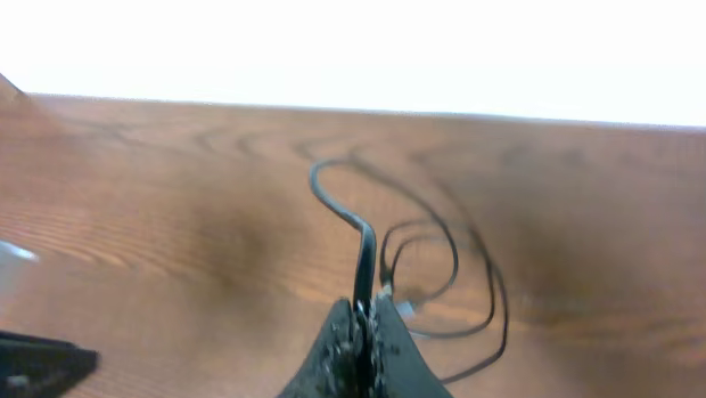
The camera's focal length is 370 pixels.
Question: Does the surface at (640, 9) appear deeper in the image than the surface at (632, 116)?
Answer: nope

Question: Which object, the surface at (471, 324) or the surface at (180, 214), has more distance to the camera?
Answer: the surface at (180, 214)

Question: How much distance separates the camera from the surface at (569, 141)? Round it. Say it as you would aloud.
Answer: fifty-six centimetres

Question: What is the distance between the surface at (569, 141) and the surface at (471, 324), measured point to point? Round it. Say it as you would aloud.
Answer: thirty-three centimetres

Question: distance from camera to the surface at (32, 205)? Round it. Say it as you would aloud.
Answer: sixty-four centimetres

Question: Length of the straight line joining the surface at (632, 116) and the surface at (640, 9)? Round it. Say it as you would aloud.
Answer: eighteen centimetres

